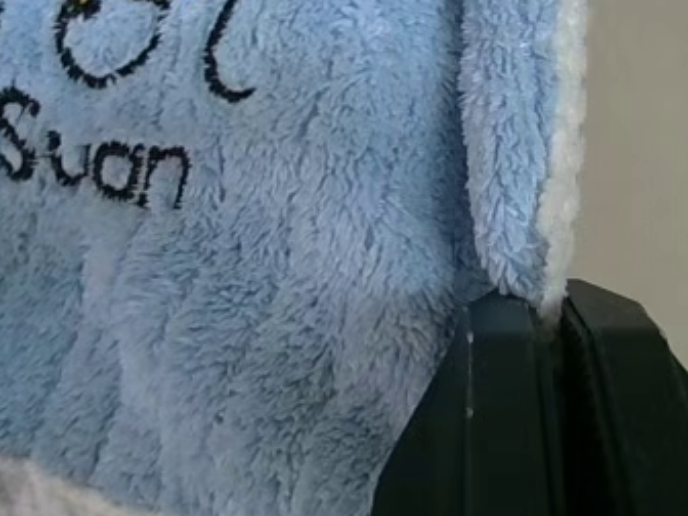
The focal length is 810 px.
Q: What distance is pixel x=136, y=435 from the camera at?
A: Pixel x=136, y=435 appears at a camera distance of 11.5 cm.
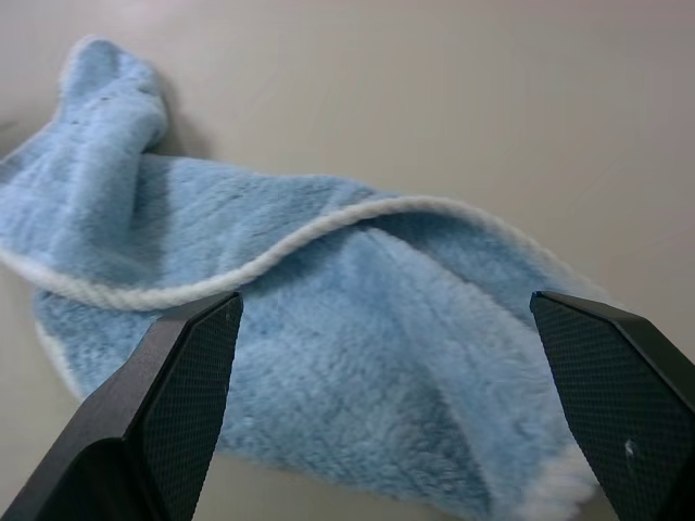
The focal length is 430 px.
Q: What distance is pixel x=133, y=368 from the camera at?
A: Pixel x=133, y=368 appears at a camera distance of 6.5 cm.
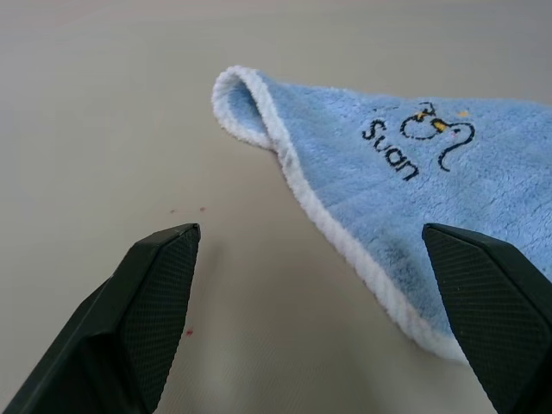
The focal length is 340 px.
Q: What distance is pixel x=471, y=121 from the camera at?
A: Pixel x=471, y=121 appears at a camera distance of 16.9 cm.
